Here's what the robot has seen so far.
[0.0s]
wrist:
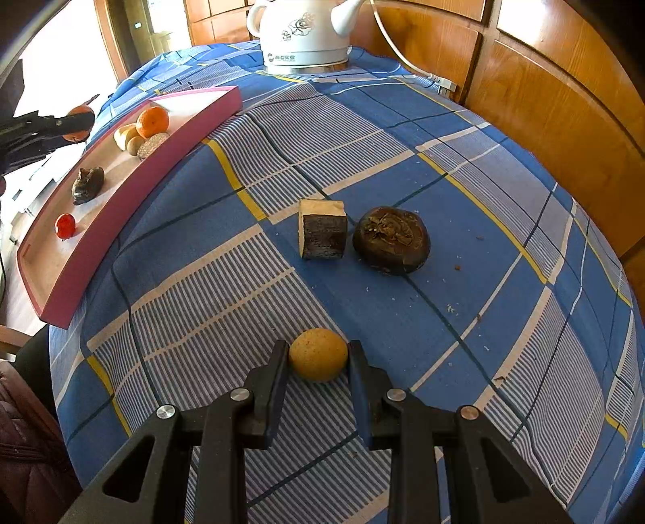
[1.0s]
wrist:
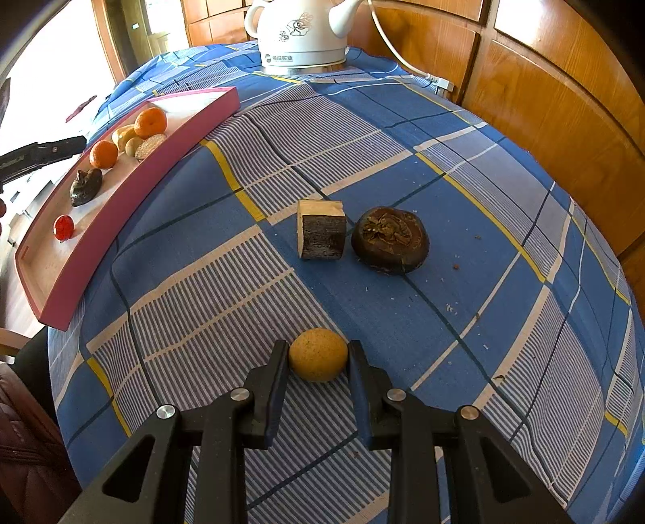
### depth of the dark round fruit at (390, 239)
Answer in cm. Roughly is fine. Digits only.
13

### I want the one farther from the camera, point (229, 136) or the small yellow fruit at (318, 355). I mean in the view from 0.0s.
point (229, 136)

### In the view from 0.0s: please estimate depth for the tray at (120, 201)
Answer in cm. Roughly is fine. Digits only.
14

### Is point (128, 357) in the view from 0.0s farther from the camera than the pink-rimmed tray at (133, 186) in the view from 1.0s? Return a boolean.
False

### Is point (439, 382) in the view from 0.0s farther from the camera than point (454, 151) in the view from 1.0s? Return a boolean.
False

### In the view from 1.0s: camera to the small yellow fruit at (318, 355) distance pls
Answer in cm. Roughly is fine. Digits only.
10

